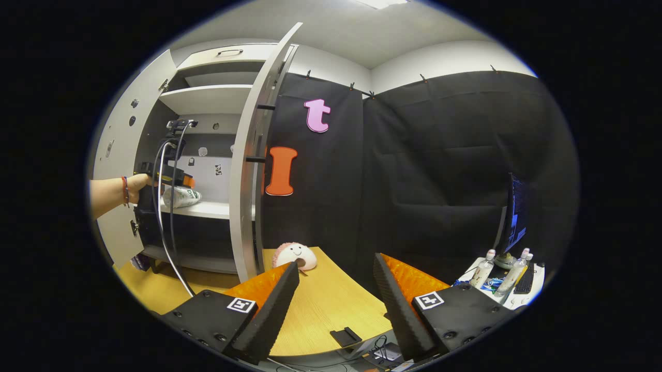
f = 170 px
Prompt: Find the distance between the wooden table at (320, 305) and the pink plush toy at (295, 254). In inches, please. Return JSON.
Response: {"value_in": 10.8}

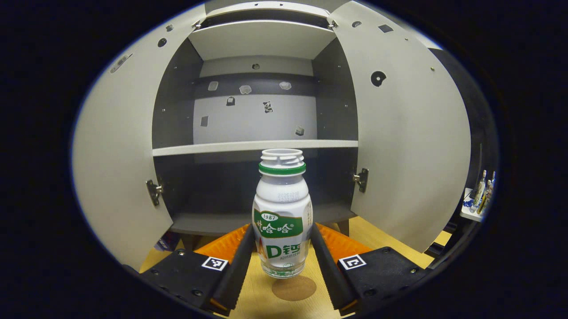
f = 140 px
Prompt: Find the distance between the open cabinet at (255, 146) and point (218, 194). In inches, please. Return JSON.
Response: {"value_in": 11.5}

